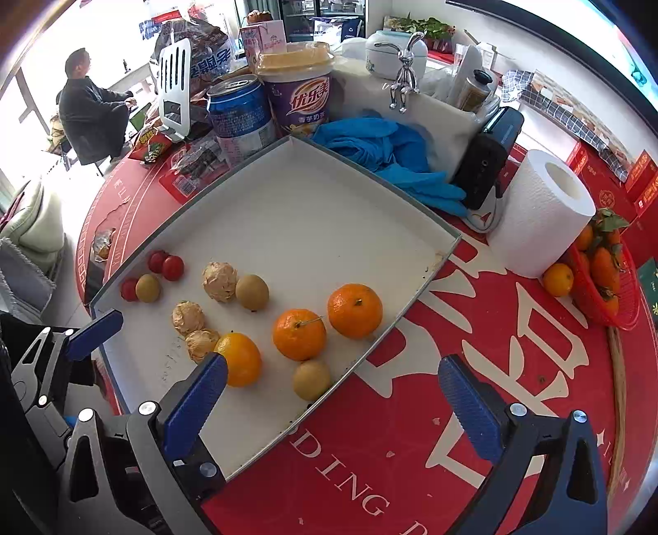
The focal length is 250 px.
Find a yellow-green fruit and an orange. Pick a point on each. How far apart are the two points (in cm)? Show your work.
Yellow-green fruit: at (311, 380), depth ≈ 14.8 cm
Orange: at (355, 311), depth ≈ 15.8 cm
Offset across the image ≈ 5.0 cm
Depth offset = 15.8 − 14.8 = 1.0 cm
Total distance = √(offset across the image² + depth offset²) = √(5.0² + 1.0²) = 5.1 cm
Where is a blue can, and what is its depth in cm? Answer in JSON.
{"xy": [238, 106], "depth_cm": 18.1}
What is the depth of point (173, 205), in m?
0.257
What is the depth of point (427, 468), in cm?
13.5
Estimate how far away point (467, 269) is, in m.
0.203
